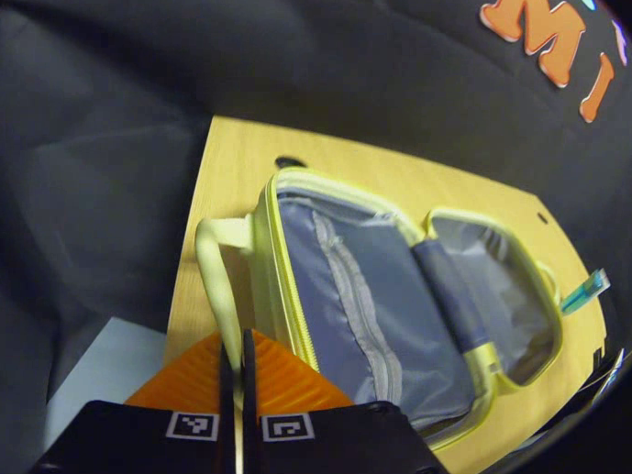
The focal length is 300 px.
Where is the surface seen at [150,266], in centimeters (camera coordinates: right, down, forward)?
(-37.4, 8.6, 59.6)

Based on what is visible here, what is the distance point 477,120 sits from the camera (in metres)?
0.578

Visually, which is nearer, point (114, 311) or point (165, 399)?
point (165, 399)

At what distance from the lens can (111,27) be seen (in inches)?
10.31

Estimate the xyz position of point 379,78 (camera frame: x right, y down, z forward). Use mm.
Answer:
(140, -328, 474)

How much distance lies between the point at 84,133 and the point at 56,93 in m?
0.102

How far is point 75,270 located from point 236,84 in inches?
22.21

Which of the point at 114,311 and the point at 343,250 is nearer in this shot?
the point at 343,250

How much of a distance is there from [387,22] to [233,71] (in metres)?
0.297

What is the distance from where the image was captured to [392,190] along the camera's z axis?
0.506m

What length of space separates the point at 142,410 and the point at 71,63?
537 millimetres

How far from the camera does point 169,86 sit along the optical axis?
0.407 meters

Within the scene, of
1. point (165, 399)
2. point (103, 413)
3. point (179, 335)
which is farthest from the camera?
point (179, 335)

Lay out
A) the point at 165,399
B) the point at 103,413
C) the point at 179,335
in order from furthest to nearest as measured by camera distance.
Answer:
the point at 179,335 > the point at 165,399 > the point at 103,413

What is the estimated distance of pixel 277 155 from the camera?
1.504ft

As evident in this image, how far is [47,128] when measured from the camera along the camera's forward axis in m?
0.294

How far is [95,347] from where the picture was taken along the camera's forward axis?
65.6 centimetres

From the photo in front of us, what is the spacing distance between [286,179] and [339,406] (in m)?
0.249

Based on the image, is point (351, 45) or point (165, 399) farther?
point (351, 45)

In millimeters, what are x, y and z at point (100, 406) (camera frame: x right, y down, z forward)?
(-59, 63, 57)

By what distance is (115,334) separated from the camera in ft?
2.286

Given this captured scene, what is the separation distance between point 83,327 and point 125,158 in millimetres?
578

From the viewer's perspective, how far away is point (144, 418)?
6.0 cm
